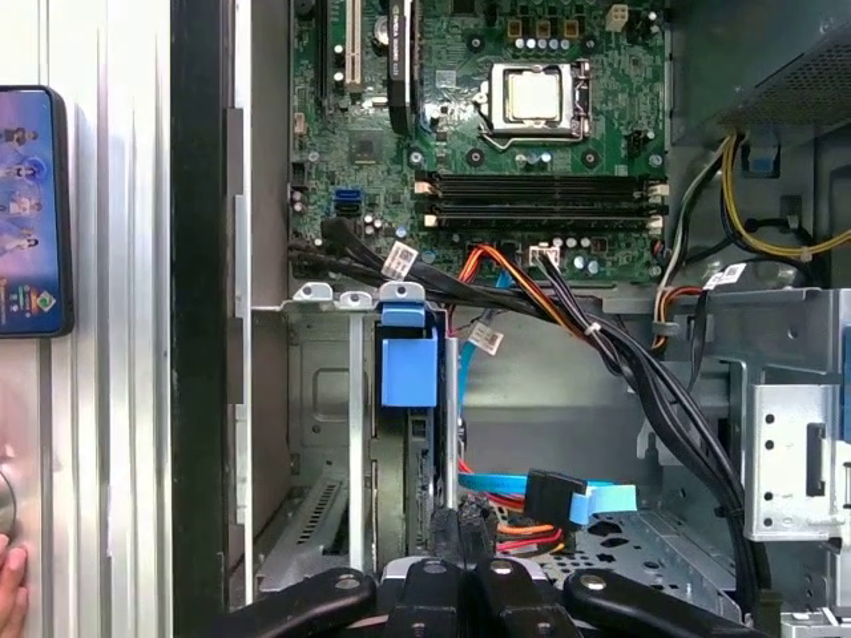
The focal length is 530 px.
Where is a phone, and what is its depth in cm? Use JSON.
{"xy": [36, 295], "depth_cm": 34.8}
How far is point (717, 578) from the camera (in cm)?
24.3
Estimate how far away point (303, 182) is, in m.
0.33
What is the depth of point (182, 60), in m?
0.18
